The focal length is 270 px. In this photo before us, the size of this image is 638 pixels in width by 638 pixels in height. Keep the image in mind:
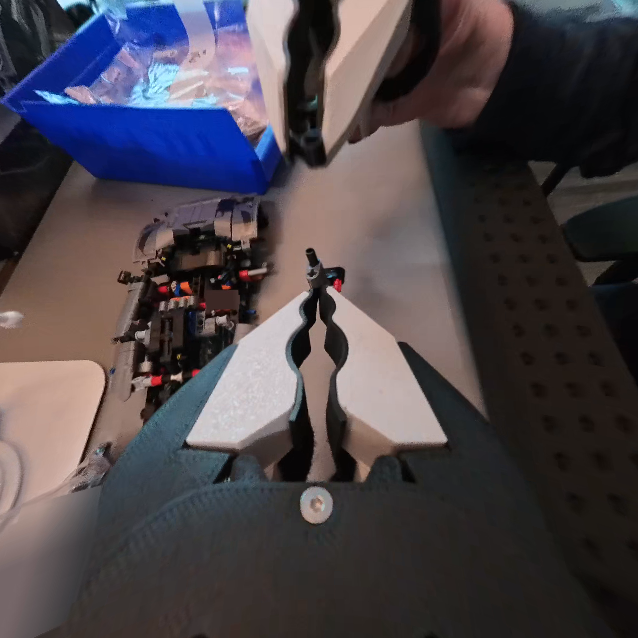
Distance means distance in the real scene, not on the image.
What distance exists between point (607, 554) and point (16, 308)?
542 mm

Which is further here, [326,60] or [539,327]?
[539,327]

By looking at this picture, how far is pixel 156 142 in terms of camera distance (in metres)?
0.287

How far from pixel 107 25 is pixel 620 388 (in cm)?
68.7

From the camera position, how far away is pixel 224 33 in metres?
0.337

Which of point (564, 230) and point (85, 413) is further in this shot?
point (564, 230)

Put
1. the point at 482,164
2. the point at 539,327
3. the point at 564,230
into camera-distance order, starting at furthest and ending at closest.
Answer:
the point at 564,230 > the point at 482,164 > the point at 539,327

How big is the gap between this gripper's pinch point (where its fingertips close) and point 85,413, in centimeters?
24.6

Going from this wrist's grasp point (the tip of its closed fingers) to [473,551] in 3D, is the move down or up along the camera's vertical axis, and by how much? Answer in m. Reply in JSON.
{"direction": "down", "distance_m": 0.053}

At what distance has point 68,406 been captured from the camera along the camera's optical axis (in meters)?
0.243

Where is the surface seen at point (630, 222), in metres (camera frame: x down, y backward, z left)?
(-0.124, -0.343, -0.399)

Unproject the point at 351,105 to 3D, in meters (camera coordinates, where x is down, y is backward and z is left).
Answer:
(-0.076, -0.095, -0.011)

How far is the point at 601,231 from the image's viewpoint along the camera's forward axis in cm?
34.6

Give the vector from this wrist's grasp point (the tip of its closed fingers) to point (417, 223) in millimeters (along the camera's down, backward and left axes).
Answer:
(-85, -130, -103)

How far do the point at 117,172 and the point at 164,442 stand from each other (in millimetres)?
437

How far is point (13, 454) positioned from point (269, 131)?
15.06 inches

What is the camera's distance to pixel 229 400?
0.242ft

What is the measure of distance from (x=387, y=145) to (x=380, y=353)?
34.1 centimetres

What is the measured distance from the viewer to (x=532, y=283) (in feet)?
0.711

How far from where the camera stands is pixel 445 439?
6.4 centimetres

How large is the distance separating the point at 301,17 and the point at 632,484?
29.1 centimetres

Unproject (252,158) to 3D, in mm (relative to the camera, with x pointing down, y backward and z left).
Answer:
(-164, -273, 68)

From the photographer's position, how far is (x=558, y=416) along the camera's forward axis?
177 mm

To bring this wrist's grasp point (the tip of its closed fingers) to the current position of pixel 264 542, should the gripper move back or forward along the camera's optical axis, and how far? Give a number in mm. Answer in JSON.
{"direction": "back", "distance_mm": 107}

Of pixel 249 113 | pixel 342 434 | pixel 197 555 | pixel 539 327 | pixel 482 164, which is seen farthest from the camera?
pixel 249 113

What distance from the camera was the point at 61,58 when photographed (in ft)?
1.065

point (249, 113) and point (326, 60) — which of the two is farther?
point (249, 113)
